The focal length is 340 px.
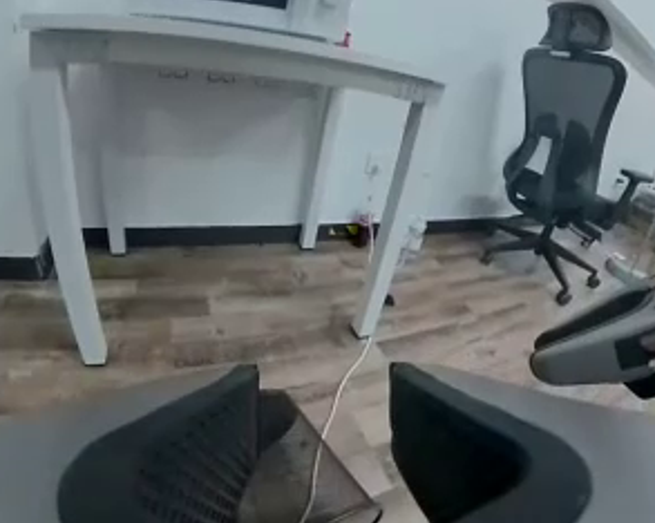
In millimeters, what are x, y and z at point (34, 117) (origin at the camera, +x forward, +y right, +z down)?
(408, -479, -217)

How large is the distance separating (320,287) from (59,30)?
103.5cm

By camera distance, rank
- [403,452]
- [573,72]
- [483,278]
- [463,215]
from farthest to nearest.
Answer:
[463,215] > [483,278] > [573,72] > [403,452]

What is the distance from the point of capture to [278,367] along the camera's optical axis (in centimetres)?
88.1

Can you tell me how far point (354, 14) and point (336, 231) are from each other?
887 mm

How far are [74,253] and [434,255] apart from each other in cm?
139.8

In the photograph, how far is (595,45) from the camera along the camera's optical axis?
89.3cm

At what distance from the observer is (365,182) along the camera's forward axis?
1.398m

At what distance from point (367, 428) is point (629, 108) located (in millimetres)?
2976

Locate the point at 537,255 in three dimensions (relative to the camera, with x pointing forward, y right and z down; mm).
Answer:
(1733, 1177, -2)

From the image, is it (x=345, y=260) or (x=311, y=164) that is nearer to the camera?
(x=311, y=164)

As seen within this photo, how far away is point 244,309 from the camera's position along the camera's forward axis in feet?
3.411

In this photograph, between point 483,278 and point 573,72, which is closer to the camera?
point 573,72

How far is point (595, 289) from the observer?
1.510 m

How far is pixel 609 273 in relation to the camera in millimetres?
1680

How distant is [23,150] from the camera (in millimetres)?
708

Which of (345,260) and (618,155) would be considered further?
(618,155)

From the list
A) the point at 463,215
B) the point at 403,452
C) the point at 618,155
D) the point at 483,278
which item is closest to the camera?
the point at 403,452

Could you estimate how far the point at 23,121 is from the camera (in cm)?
67.8

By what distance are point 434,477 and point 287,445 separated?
2.353 feet

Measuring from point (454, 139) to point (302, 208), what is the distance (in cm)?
79.1

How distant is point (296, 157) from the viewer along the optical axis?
1222 millimetres

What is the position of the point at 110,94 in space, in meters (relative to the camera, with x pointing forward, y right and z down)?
(0.849, -0.677, -0.497)
